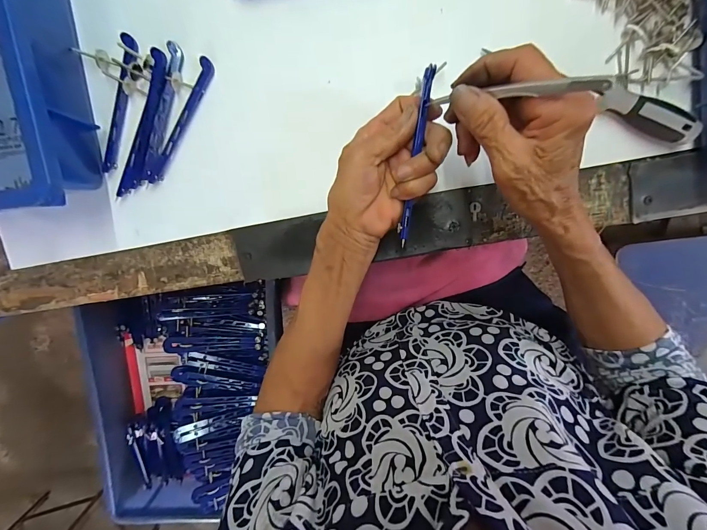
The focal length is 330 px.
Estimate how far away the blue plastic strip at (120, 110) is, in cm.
29.6
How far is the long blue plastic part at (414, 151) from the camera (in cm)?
24.4
